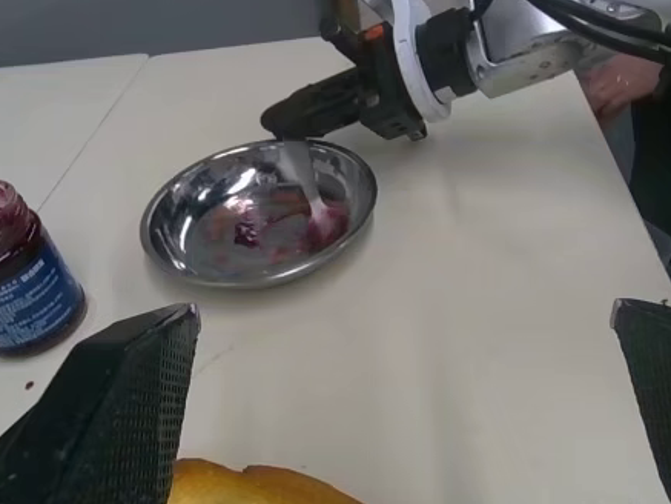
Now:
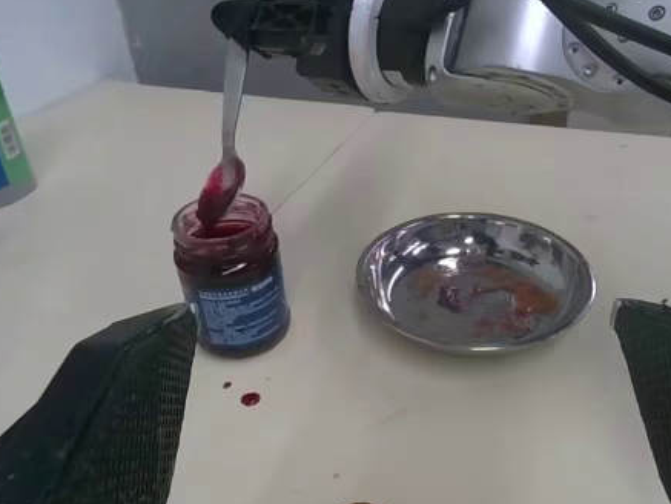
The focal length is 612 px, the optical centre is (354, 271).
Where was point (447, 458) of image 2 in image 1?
[266, 388]
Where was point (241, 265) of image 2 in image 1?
[3, 256]
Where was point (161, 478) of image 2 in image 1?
on the gripper
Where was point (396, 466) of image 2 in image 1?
[218, 410]
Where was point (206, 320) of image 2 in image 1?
out of view
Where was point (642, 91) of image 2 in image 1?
moved
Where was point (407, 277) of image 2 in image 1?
[199, 224]
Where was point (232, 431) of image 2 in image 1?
hidden
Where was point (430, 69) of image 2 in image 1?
moved
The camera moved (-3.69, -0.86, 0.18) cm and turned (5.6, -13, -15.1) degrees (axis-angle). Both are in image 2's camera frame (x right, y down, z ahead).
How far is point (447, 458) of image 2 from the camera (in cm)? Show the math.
In image 1: (266, 388)
Lens distortion: small
With the camera's turn undone = (266, 388) rotated by (-5.6, 13, 15.1) degrees = (368, 440)
Disparity in x = 368 - 447 = -79 px
Pixels from centre = 368 - 354 = 14 px
Depth = (focal length * move right - pixels from centre * move ahead) / disparity = (612 * (-3.69) - 14 * 0.18) / (-79) = (-2258.28 - 2.52) / (-79) = -2260.8 / (-79) = 28.6 cm
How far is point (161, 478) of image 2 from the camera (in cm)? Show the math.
In image 1: it moves with the camera, so can't triangulate
Depth ~ 8.2 cm
